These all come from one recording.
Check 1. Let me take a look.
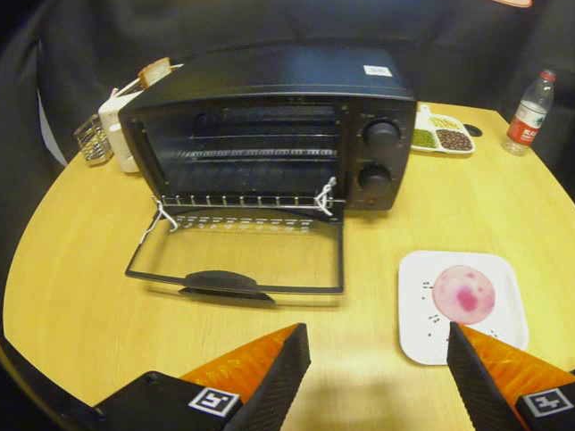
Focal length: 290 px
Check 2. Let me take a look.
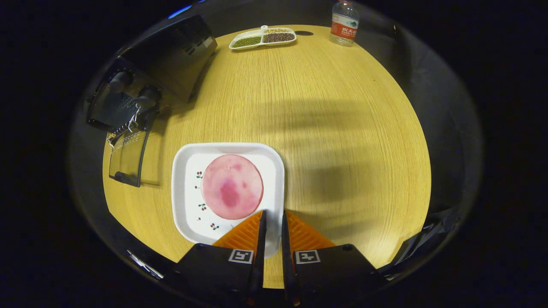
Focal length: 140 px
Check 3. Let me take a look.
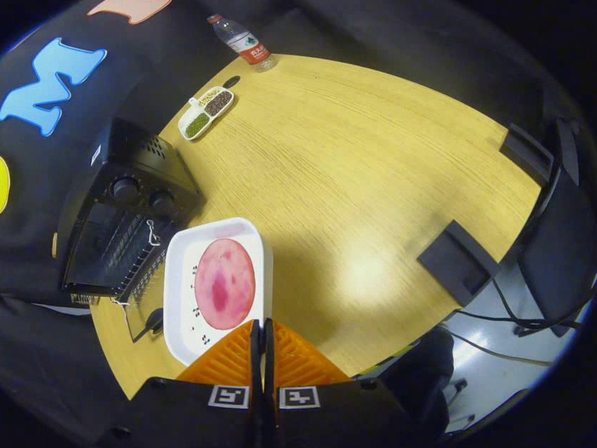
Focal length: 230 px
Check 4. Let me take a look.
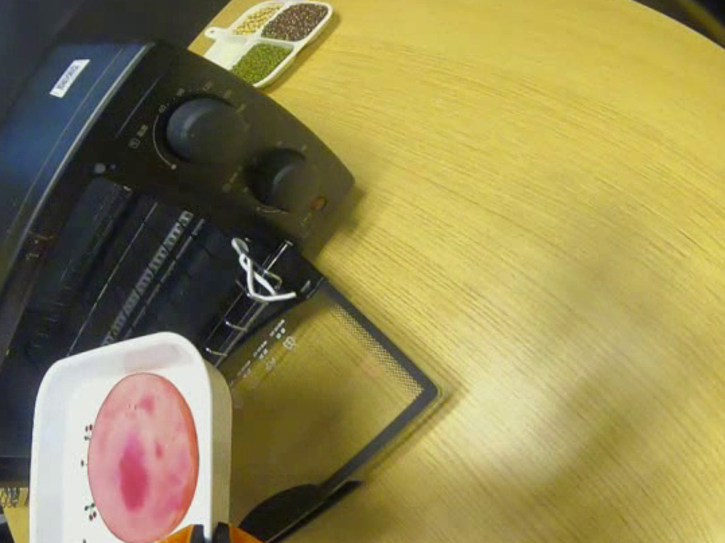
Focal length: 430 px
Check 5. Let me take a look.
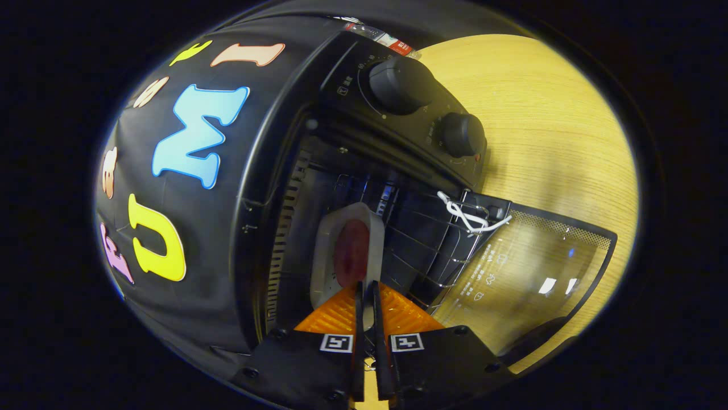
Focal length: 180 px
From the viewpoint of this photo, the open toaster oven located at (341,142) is nine centimetres away.
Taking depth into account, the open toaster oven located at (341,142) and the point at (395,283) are seventeen centimetres apart.
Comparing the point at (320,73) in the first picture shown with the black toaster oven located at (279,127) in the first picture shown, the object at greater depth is the black toaster oven located at (279,127) in the first picture shown.
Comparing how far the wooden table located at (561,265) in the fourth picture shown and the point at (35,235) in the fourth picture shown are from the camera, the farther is the wooden table located at (561,265) in the fourth picture shown.
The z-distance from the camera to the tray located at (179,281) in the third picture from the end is twenty-one centimetres.
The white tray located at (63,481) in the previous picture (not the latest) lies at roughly sixteen centimetres from the camera.
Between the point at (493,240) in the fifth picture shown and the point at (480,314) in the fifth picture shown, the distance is nine centimetres.
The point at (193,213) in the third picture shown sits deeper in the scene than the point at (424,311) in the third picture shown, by twenty-one centimetres.
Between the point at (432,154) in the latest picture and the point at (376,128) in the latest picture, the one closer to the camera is the point at (376,128) in the latest picture.
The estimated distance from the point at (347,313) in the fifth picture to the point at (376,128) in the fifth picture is twelve centimetres.
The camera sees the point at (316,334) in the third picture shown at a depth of twenty-one centimetres.
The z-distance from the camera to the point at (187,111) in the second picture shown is nineteen centimetres.
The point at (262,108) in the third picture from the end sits thirty-nine centimetres from the camera.
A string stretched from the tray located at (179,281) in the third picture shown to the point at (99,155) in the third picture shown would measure twenty-five centimetres.
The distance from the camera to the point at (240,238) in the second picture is eight centimetres.
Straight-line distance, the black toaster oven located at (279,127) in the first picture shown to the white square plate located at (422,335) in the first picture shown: forty-two centimetres.
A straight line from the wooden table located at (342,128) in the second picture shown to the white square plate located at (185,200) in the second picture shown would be twenty-two centimetres long.
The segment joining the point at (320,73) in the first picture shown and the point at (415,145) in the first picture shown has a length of twenty-eight centimetres.
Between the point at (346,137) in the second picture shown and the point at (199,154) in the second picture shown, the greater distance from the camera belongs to the point at (199,154) in the second picture shown.
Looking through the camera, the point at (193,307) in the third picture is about nineteen centimetres away.
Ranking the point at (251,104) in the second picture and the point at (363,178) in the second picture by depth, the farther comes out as the point at (251,104) in the second picture.
